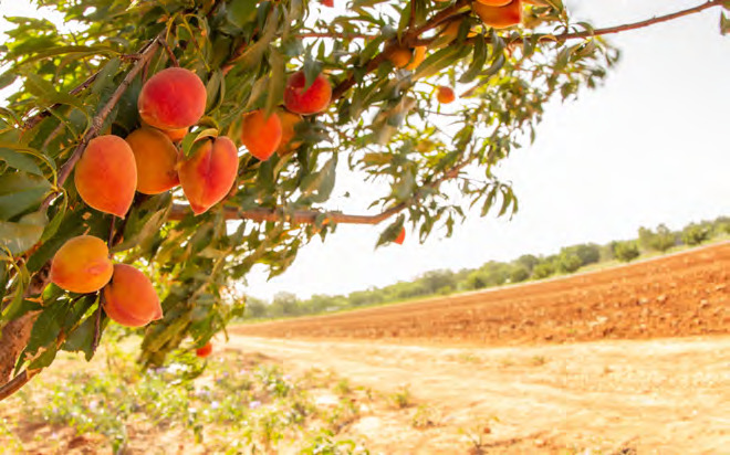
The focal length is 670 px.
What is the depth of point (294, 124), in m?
1.106
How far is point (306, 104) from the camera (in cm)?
102.4
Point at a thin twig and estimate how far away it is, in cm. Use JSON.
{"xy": [106, 110], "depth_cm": 61.6}
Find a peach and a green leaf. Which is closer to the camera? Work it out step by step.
Peach: pixel (107, 175), depth ≈ 61.0 cm
Green leaf: pixel (275, 83), depth ≈ 84.9 cm
Compare the depths: 61.0 < 84.9
Closer to the camera: peach
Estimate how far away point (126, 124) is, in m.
0.698
